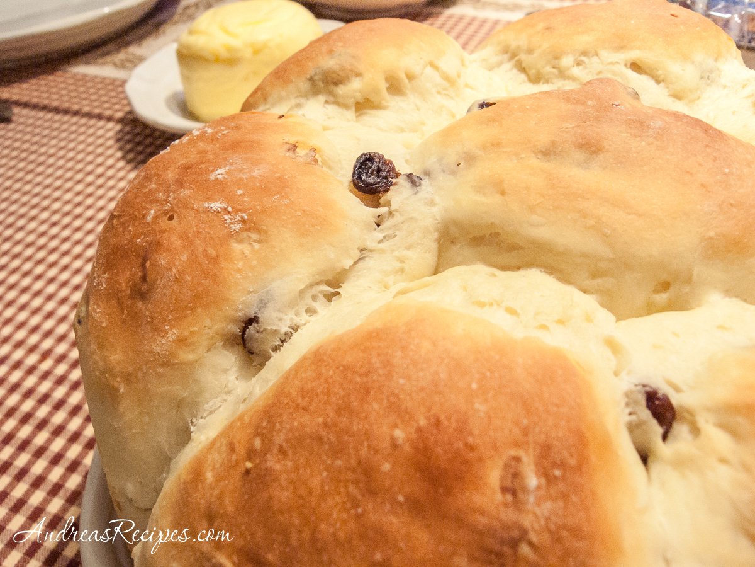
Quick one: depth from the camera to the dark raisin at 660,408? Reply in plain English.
Estimated at 6.4in.
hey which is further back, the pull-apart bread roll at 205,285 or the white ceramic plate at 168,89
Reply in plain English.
My answer is the white ceramic plate.
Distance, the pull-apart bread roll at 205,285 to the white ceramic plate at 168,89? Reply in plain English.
Roughly 11.1in in a straight line.
